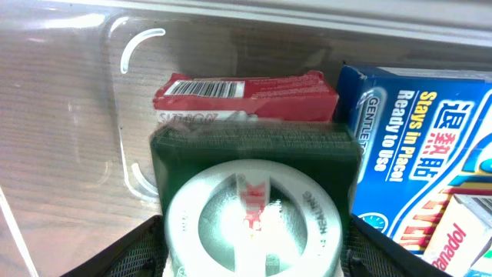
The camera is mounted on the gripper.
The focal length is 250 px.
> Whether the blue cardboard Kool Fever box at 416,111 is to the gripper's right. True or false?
true
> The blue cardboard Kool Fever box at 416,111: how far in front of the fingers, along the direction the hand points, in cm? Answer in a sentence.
The approach-axis offset between the TCP and the blue cardboard Kool Fever box at 416,111 is 1.7 cm.
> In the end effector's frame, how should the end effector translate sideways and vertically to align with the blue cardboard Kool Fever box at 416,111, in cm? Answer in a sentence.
The in-plane displacement from the gripper axis to the blue cardboard Kool Fever box at 416,111 amounts to 6.4 cm right and 4.1 cm up.
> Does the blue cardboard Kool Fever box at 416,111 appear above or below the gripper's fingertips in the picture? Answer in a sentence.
The blue cardboard Kool Fever box at 416,111 appears above the gripper's fingertips in the picture.
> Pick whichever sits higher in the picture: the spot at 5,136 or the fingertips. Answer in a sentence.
In the picture, the spot at 5,136 appears higher than the fingertips.
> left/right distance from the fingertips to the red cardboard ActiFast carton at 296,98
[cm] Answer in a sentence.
Relative to the jaws, the side-to-side position of the red cardboard ActiFast carton at 296,98 is 1.8 cm right.
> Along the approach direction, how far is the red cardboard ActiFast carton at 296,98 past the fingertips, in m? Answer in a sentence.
The approach-axis offset between the TCP and the red cardboard ActiFast carton at 296,98 is 0.015 m.
